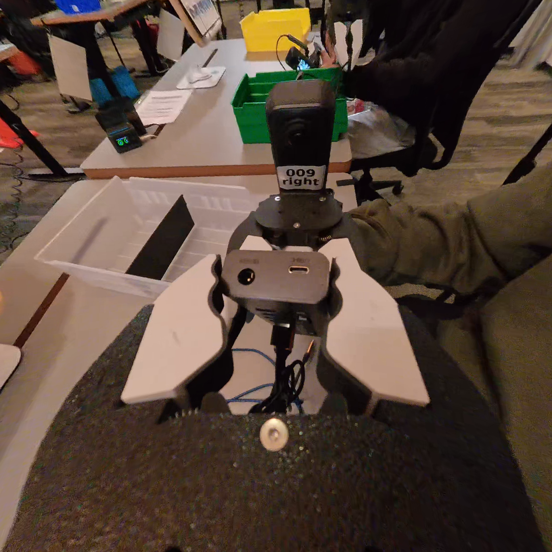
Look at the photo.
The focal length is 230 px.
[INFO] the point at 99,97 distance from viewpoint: 2.642m
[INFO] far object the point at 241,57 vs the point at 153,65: The point at 153,65
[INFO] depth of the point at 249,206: 0.436m
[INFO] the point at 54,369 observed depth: 0.362m
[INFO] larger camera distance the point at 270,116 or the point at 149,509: The point at 270,116
